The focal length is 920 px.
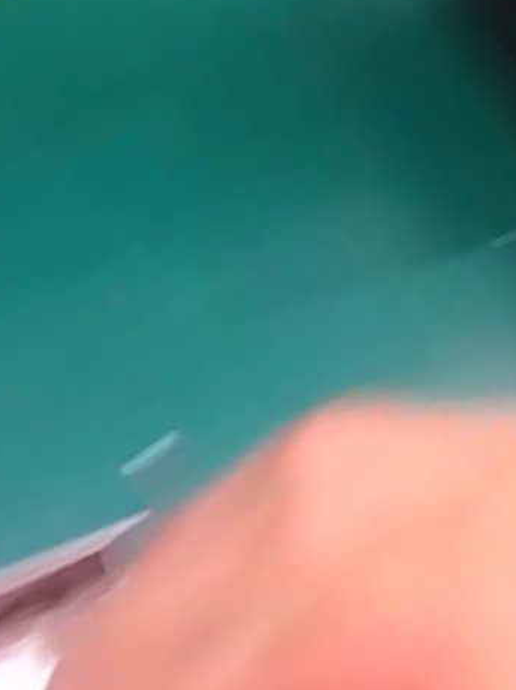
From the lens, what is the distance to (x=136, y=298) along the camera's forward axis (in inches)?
16.59

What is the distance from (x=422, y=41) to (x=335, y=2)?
4.3cm

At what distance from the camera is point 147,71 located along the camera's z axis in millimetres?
421

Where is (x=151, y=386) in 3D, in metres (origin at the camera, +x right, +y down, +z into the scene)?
(-0.048, 0.019, 0.417)

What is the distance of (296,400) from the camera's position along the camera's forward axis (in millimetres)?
426

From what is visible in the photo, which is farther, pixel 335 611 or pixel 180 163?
pixel 180 163

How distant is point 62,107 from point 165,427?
154 mm

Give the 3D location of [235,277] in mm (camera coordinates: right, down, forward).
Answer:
(-11, -31, 429)

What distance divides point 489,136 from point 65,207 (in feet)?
0.625

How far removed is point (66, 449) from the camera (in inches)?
15.60

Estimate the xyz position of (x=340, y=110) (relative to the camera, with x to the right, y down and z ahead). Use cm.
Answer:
(3.8, -10.8, 42.2)

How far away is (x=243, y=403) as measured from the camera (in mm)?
423

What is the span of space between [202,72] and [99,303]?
118mm

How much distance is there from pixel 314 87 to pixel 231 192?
6.1 centimetres

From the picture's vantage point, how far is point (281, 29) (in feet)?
1.370

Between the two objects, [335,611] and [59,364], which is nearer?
[335,611]

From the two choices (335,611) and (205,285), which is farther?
(205,285)

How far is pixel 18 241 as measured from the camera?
0.407 metres

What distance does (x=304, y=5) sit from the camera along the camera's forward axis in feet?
1.357

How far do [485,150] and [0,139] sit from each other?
21.4 centimetres

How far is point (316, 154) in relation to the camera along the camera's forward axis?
0.427 metres
